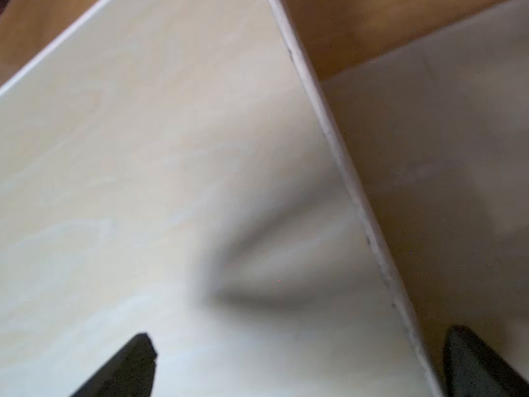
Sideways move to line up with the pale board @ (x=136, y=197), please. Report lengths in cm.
6.8cm left

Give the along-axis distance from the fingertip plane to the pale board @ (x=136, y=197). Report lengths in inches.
approximately 2.0in

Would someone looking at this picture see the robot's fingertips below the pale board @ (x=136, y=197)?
yes

